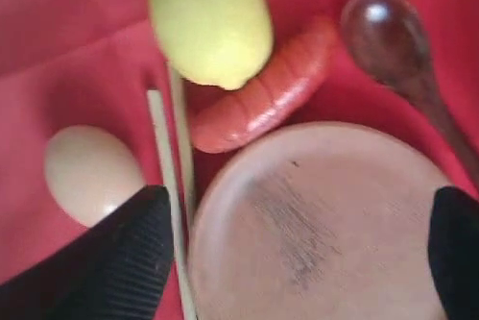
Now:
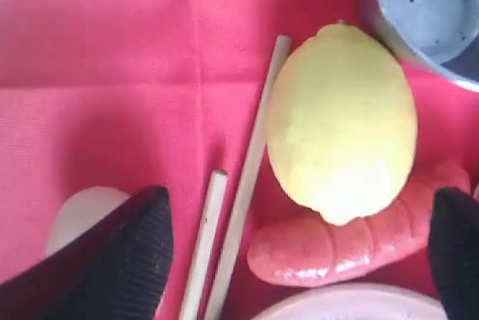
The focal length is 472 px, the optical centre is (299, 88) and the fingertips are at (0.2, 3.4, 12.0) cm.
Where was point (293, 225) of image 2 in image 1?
[214, 106]
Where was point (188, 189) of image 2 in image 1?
[135, 109]
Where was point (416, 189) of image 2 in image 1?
[291, 45]
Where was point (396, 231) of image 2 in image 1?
[283, 79]
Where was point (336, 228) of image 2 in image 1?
[241, 95]
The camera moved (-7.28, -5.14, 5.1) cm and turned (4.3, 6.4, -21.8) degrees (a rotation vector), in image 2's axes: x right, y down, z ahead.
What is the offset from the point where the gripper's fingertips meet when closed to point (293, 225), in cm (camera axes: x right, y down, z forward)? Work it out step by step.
Match in image 1: (214, 106)
Lens distortion: small
Without the rotation = (214, 106) rotated by (-4.3, -6.4, 21.8) degrees = (152, 98)
Parallax in x = 152 - 293 = -141 px
Pixels from centre = 152 - 299 = -147 px
Depth = (focal length * move right - pixels from centre * move ahead) / parallax = (472 * (-7.28) - (-147) * 5.1) / (-141) = (-3436.16 - (-749.7)) / (-141) = -2686.46 / (-141) = 19.1 cm
Right of the camera = (x - centre x) * depth / focal length = (293 - 299) * 19.1 / 472 = -0.2 cm
Down from the camera = (y - centre y) * depth / focal length = (225 - 88) * 19.1 / 472 = 5.5 cm
From the fingertips = (right, down, depth) - fingertips = (-0.2, 5.5, 19.1) - (0.2, 3.4, 12.0) = (-0.4, 2.1, 7.1) cm
Would the fingertips close on that exact spot? no
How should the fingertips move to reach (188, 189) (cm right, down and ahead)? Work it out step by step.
Match in image 1: (135, 109)
Lens distortion: small
Without the rotation = (135, 109) rotated by (-4.3, -6.4, 21.8) degrees = (72, 70)
Parallax in y = 70 - 189 = -119 px
Pixels from centre = 70 - 88 = -18 px
Depth = (focal length * move down - pixels from centre * move ahead) / parallax = (472 * (-5.14) - (-18) * 5.1) / (-119) = (-2426.08 - (-91.8)) / (-119) = -2334.28 / (-119) = 19.6 cm
Right of the camera = (x - centre x) * depth / focal length = (188 - 299) * 19.6 / 472 = -4.6 cm
Down from the camera = (y - centre y) * depth / focal length = (189 - 88) * 19.6 / 472 = 4.2 cm
From the fingertips = (right, down, depth) - fingertips = (-4.6, 4.2, 19.6) - (0.2, 3.4, 12.0) = (-4.8, 0.8, 7.6) cm
Would the fingertips close on that exact spot? no
